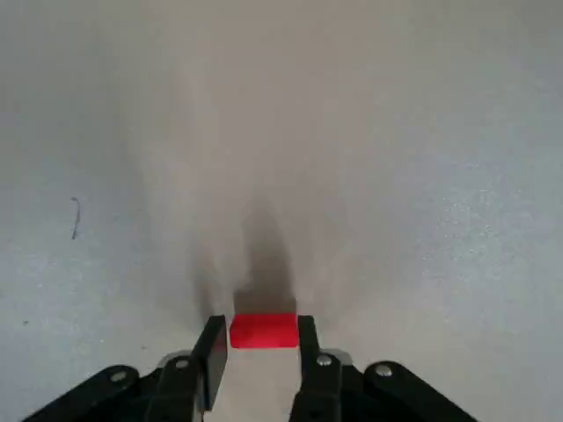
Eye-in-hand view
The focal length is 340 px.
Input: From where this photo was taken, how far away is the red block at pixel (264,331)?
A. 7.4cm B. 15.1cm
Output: B
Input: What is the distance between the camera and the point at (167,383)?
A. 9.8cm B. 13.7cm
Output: A
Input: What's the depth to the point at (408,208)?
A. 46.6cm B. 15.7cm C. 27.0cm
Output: B
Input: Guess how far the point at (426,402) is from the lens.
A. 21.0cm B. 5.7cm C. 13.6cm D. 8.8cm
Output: D
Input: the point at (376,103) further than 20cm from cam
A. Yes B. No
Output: B
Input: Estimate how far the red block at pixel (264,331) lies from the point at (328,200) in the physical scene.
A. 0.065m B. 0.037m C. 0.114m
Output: A
